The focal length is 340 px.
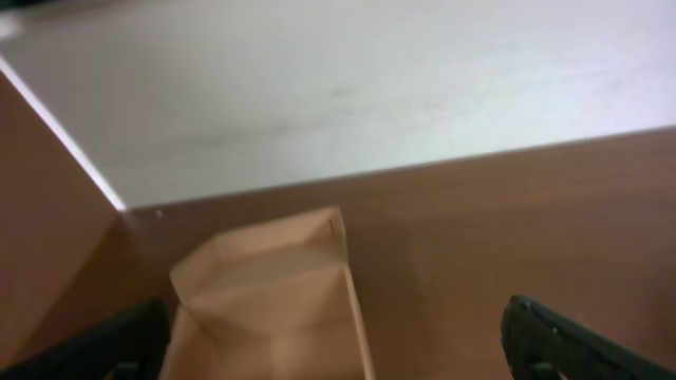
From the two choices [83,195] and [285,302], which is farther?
[83,195]

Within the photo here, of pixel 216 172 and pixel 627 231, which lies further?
pixel 216 172

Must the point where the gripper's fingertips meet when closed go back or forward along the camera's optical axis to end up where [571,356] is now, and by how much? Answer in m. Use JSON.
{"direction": "back", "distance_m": 0.027}

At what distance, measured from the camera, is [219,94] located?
0.595 meters

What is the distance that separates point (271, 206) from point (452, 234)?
13.08 inches

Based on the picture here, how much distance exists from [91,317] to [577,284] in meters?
0.685

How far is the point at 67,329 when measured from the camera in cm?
51.3

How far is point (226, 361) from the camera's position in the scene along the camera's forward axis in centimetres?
42.2

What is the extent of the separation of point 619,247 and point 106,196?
91.2 cm

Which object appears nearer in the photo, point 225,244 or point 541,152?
point 225,244

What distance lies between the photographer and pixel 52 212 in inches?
23.72

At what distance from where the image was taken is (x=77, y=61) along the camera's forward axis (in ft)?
1.863

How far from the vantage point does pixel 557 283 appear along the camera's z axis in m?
0.419

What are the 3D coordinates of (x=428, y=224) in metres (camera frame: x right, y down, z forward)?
(0.139, 0.052, 0.539)

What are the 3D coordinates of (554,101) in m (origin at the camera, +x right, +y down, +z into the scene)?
(0.370, -0.154, 0.587)

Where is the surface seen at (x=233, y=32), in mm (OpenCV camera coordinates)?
(-165, -248, 533)

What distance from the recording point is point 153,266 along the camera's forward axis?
0.585 meters

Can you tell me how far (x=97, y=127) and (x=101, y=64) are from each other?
0.130 m

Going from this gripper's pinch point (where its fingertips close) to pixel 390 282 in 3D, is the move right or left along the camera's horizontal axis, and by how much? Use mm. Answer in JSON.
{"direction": "right", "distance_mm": 70}

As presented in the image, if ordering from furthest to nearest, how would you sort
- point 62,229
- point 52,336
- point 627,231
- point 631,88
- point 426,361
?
1. point 62,229
2. point 631,88
3. point 52,336
4. point 627,231
5. point 426,361

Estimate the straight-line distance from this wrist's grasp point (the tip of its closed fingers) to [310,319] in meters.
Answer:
0.357

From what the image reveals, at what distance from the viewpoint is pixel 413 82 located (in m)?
0.574

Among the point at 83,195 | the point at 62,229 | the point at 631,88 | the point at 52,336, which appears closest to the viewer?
the point at 52,336

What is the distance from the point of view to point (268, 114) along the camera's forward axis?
61.6 centimetres

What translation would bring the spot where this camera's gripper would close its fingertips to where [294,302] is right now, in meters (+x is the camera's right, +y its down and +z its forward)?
(-0.053, 0.098, 0.310)

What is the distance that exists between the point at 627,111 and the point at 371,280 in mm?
544

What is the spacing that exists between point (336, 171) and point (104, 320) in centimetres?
45.8
